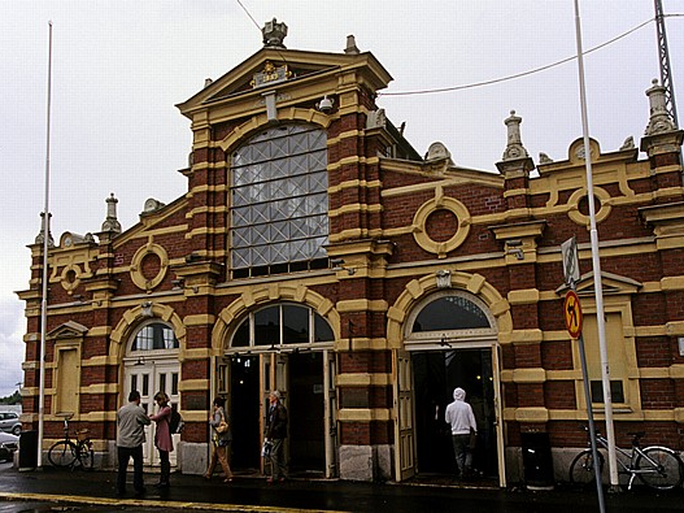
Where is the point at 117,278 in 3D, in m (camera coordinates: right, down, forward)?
(-5.79, 0.57, 18.85)

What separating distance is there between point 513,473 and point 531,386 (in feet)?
5.38

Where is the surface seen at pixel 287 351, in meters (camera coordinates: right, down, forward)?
(-1.21, 2.10, 16.37)

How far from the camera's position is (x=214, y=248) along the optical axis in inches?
698

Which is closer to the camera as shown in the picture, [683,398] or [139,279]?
[683,398]

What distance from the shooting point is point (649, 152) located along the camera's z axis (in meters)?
14.0

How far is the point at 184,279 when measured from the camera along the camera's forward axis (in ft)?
57.7

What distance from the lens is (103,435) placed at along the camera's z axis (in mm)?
18046

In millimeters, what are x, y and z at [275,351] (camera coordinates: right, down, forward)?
(-1473, 2106, 16414)

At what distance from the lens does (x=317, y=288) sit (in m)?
16.2

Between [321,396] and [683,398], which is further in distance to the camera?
[321,396]

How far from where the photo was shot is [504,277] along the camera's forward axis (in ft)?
48.3

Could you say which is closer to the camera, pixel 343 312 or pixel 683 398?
pixel 683 398

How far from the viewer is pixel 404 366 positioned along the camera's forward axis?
50.4ft

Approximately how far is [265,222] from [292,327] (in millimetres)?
2614

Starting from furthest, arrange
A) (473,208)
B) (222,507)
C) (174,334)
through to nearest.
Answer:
(174,334) > (473,208) > (222,507)

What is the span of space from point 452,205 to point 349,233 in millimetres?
2234

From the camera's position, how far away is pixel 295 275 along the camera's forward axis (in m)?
16.5

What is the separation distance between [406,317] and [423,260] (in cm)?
123

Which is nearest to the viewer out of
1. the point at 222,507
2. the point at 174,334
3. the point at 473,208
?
the point at 222,507

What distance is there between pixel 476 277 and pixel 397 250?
1823 mm

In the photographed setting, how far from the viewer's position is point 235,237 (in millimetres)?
17797

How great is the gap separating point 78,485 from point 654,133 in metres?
13.3
